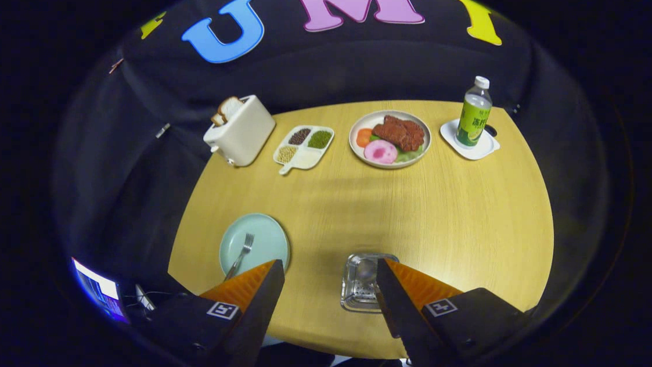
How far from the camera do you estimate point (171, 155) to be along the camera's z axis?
78.3cm

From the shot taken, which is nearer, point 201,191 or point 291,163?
point 291,163

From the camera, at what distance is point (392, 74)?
488 millimetres

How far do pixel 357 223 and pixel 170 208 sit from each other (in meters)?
0.985

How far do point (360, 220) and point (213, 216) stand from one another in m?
0.431

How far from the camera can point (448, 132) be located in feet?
1.278

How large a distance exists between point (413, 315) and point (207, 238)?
568 mm

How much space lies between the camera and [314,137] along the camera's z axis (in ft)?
1.742

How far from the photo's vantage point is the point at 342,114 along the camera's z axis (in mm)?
580

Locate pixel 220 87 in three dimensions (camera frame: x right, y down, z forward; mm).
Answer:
(-436, -457, 598)

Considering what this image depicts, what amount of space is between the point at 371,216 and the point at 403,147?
0.185m

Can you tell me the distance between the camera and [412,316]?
6.2cm

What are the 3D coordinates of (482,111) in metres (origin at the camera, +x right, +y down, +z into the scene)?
(0.288, -0.159, 0.239)

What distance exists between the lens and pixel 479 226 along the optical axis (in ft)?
0.865

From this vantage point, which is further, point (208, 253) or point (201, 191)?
point (201, 191)

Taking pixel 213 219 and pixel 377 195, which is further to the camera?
pixel 213 219

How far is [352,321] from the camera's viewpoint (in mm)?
252
